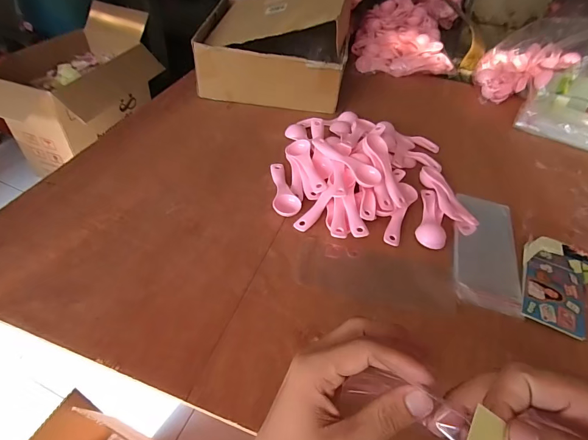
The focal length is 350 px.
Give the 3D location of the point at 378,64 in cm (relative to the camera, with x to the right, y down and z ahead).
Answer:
(19.5, -35.6, 81.3)

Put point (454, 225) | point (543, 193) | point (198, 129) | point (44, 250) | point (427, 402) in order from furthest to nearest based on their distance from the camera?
point (198, 129) > point (543, 193) > point (454, 225) > point (44, 250) > point (427, 402)

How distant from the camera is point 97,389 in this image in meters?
1.253

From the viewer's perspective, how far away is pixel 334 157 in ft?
1.623

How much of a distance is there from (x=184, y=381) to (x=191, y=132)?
0.421 metres

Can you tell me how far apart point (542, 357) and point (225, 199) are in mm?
399

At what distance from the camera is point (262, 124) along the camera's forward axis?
63.2 centimetres

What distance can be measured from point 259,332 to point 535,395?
0.770 feet

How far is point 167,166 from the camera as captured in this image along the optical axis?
53.7 centimetres

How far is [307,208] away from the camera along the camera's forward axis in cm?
46.6

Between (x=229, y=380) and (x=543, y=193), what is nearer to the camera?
(x=229, y=380)

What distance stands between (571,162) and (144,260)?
0.681 m

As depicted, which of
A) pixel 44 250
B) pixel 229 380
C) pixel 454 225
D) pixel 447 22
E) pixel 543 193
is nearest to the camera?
pixel 229 380

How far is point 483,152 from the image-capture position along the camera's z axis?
0.612 meters

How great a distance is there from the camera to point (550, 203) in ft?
1.678

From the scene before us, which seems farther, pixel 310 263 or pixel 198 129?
pixel 198 129

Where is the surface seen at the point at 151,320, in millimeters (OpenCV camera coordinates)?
(-139, 98, 345)

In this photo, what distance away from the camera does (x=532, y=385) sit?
0.586 ft

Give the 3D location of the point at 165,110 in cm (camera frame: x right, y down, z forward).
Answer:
(-23.2, -19.7, 64.1)

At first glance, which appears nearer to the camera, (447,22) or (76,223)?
(76,223)

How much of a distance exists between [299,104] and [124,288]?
1.442ft

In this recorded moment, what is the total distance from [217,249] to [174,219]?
0.078 meters

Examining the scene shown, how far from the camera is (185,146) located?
579 millimetres
